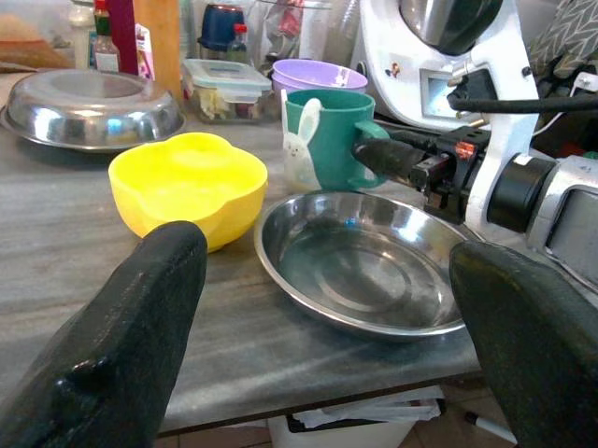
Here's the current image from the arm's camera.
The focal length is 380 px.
[INFO] true distance the surface at x=454, y=61 to the surface at x=249, y=179: 51.0 centimeters
[INFO] distance from camera to the surface at x=367, y=389: 21.5 centimeters
[INFO] depth of the plate at x=350, y=266: 29.0 centimeters
